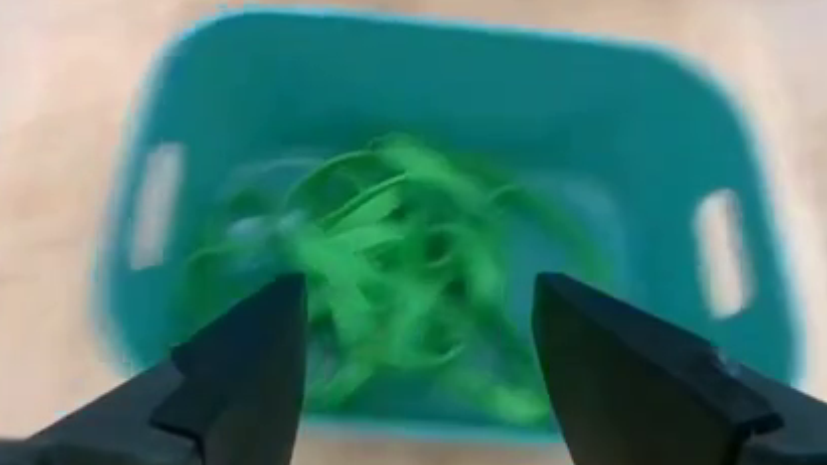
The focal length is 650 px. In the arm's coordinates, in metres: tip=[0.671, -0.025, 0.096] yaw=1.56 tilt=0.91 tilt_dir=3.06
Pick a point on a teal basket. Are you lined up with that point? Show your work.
Teal basket: at (447, 71)
Going straight down, the gripper lands at: (376, 415)
Error right in the picture ≈ 0.017 m
Error up in the picture ≈ 0.088 m
Picture right, in the arm's axes = (cos(yaw), sin(yaw)) = (cos(1.56), sin(1.56)) = (0.011, 1.000)
Picture up, in the arm's axes = (-sin(yaw), cos(yaw)) = (-1.000, 0.011)
Move = error right * picture right + error up * picture up = 0.017 * (0.011, 1.000) + 0.088 * (-1.000, 0.011) = (-0.088, 0.018) m
Target = tip + move = (0.671, -0.025) + (-0.088, 0.018) = (0.583, -0.007) m
Length of the move = sqrt((-0.088)^2 + 0.018^2) = 0.090 m
Lined up (within 0.02 m)? 0.090 >= 0.02, so no
